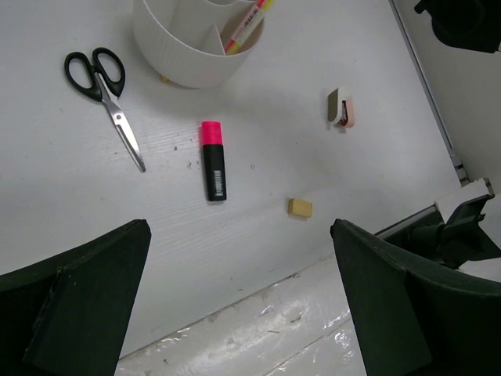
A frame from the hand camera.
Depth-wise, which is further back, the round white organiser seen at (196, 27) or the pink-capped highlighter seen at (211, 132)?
Farther: the pink-capped highlighter
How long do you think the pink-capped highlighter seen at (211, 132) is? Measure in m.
Estimated 0.104 m.
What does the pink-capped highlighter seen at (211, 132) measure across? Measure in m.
I'd put it at 0.025 m.
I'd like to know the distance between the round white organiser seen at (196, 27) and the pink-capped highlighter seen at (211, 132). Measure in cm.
Just about 12.2 cm.
